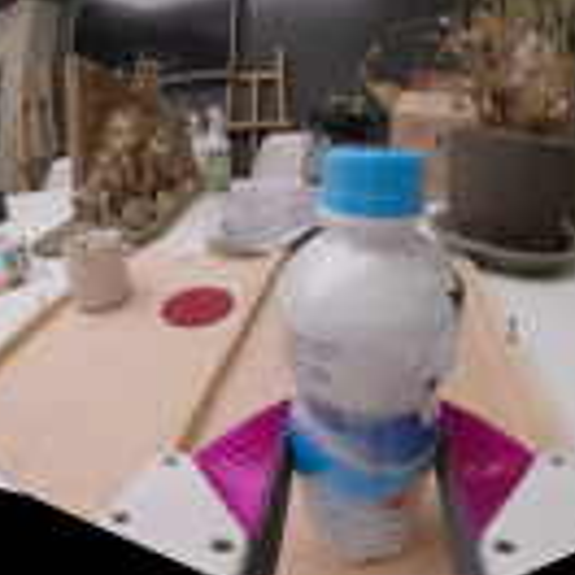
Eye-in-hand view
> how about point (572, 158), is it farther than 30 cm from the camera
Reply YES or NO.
YES.
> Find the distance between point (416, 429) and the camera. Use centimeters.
I'd estimate 10.9 cm.
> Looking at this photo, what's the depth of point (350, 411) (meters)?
Roughly 0.103 m.
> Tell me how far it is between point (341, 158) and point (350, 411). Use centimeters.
Somewhere around 6.9 cm.
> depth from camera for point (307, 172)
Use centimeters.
It's 100.4 cm away.
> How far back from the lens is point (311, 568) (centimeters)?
Looks like 16.8 cm.
